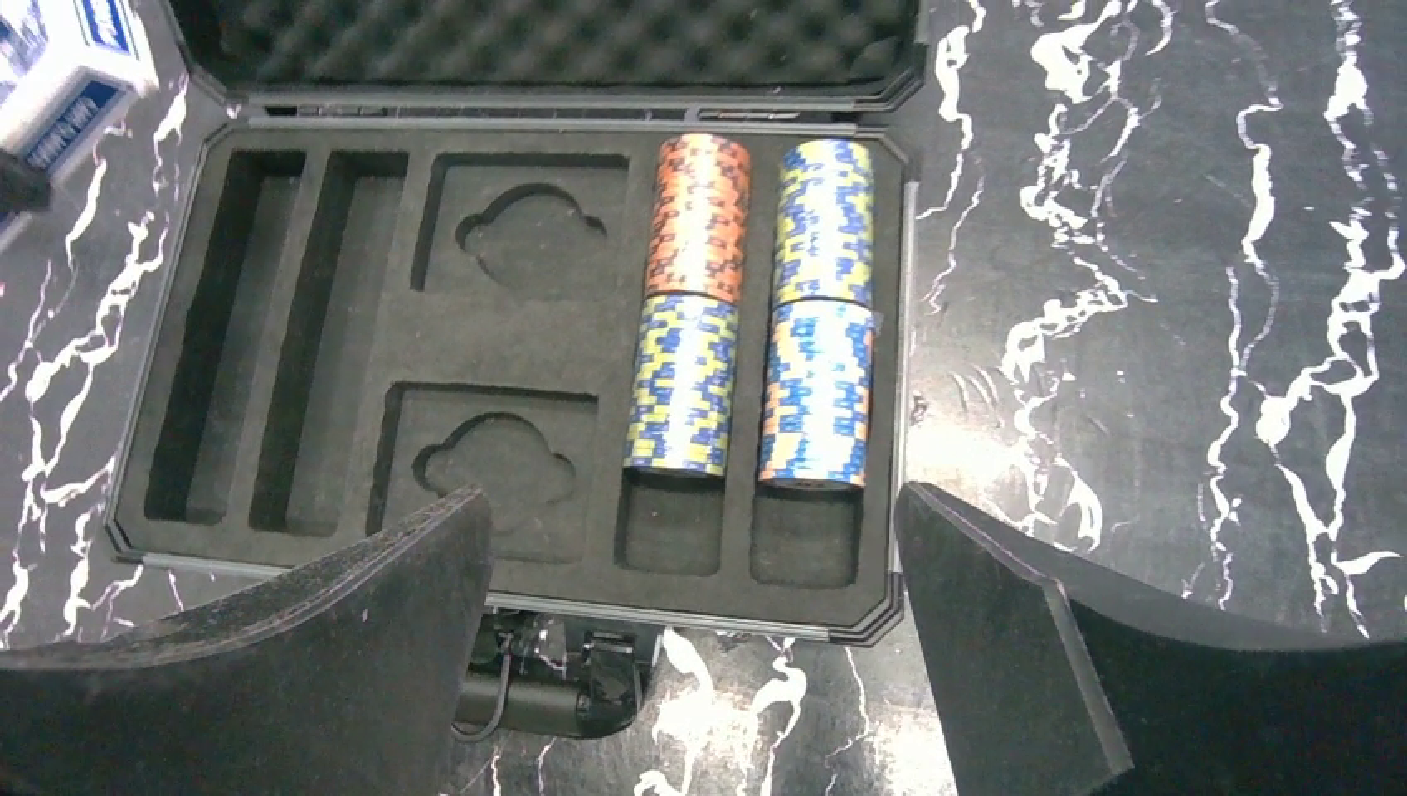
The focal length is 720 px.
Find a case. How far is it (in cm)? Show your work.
Location: (394, 349)
Opposite edges: (167, 308), (900, 338)
Size in pixels = sqrt((900 - 167)^2 + (338 - 308)^2) = 734 px
Physical size: about 32.1 cm
Depth = focal length * physical size / size in pixels = 720 * 32.1 / 734 = 31.5 cm
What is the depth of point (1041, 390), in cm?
32.0
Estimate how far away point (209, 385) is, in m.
0.33
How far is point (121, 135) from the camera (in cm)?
40.9
